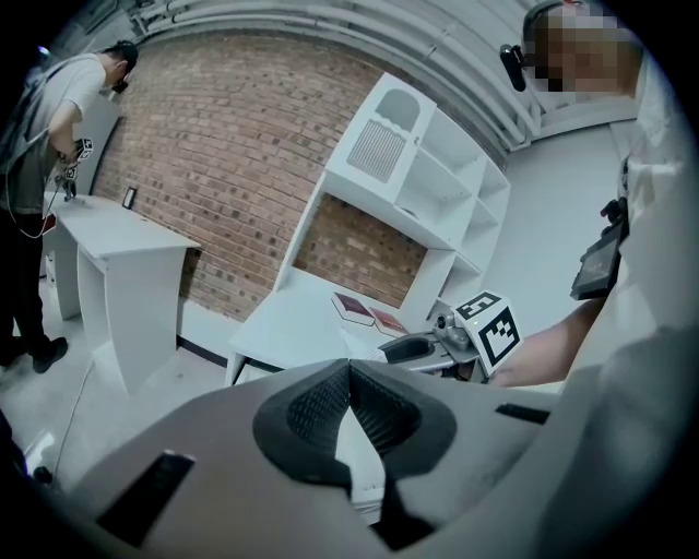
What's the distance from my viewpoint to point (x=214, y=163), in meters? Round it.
0.67
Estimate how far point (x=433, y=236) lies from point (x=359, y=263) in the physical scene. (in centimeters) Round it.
43
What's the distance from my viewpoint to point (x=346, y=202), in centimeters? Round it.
87
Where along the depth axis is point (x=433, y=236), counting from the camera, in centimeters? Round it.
72
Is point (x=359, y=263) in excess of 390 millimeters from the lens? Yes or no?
Yes
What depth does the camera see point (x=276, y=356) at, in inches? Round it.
12
